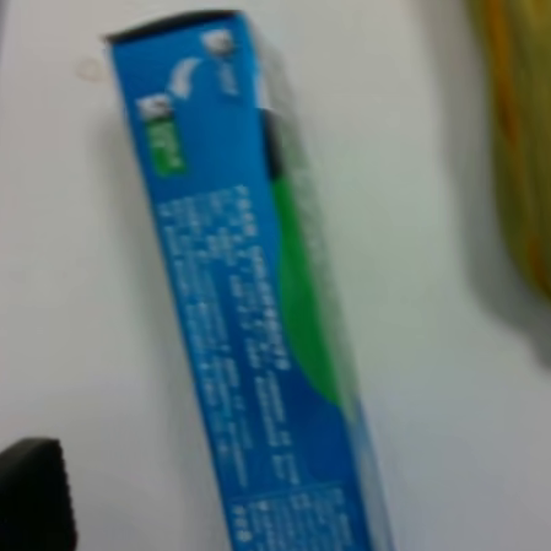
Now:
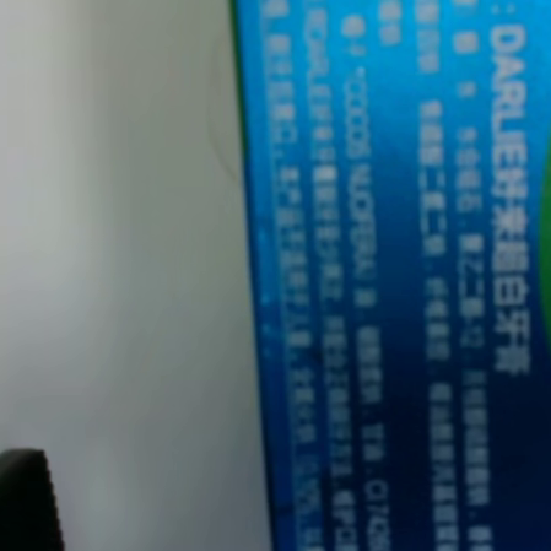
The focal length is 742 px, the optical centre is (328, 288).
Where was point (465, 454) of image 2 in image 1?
[272, 402]
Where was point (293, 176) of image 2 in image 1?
[193, 309]
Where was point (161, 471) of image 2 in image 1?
[188, 449]
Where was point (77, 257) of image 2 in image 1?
[133, 346]
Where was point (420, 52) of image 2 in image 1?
[229, 260]
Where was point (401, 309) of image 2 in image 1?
[239, 351]
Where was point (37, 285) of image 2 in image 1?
[116, 363]
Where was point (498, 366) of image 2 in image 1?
[278, 367]
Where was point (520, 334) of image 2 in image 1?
[284, 354]
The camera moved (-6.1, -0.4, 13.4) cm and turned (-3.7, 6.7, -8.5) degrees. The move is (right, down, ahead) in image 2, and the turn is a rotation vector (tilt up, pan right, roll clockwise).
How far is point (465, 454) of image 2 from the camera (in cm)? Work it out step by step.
In image 1: (272, 402)
Lens distortion: small
Without the rotation = (272, 402) rotated by (3.7, -6.7, 8.5) degrees = (172, 339)
Disparity in x = 172 − 465 = -293 px
Pixels from centre = 172 − 328 = -156 px
Depth = (focal length × move right − pixels from centre × move ahead) / disparity = (742 × (-6.1) − (-156) × 13.4) / (-293) = (-4526.2 − (-2090.4)) / (-293) = -2435.8 / (-293) = 8.3 cm
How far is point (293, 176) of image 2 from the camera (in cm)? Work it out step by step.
In image 1: (193, 309)
Lens distortion: small
Without the rotation = (193, 309) rotated by (3.7, -6.7, 8.5) degrees = (103, 234)
Disparity in x = 103 − 293 = -190 px
Pixels from centre = 103 − 328 = -225 px
Depth = (focal length × move right − pixels from centre × move ahead) / disparity = (742 × (-6.1) − (-225) × 13.4) / (-190) = (-4526.2 − (-3015)) / (-190) = -1511.2 / (-190) = 8.0 cm
